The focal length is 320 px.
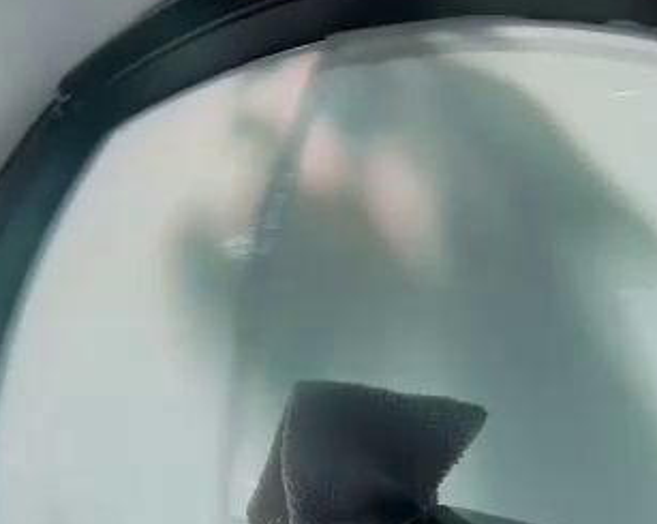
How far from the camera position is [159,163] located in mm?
355

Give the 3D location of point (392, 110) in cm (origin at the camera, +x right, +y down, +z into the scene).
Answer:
(4.5, -12.2, 25.7)

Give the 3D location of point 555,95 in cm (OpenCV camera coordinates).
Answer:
(16.5, -14.6, 21.5)

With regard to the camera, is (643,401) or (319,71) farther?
(319,71)

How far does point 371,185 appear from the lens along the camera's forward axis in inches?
8.48

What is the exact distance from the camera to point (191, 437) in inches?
6.50

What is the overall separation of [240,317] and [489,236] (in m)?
0.148

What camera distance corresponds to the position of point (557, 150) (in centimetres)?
18.2

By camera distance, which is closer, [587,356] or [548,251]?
[587,356]

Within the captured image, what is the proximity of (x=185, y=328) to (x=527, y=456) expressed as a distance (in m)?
0.208

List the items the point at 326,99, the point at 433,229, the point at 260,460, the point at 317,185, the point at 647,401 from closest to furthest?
the point at 647,401, the point at 260,460, the point at 433,229, the point at 317,185, the point at 326,99

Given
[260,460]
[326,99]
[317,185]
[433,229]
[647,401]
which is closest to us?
[647,401]

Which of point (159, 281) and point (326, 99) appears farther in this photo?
point (326, 99)

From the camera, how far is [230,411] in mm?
164

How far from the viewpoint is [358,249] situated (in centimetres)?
18.9

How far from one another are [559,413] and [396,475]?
0.080 m

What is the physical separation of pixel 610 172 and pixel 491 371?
15.8 cm

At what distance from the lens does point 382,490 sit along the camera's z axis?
0.279 ft

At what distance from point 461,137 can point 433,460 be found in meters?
0.208

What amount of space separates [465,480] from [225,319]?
6.26 inches

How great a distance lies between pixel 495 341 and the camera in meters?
0.131

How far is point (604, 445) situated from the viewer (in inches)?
3.40

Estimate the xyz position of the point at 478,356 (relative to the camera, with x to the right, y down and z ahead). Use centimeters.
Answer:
(6.7, 4.1, 13.1)
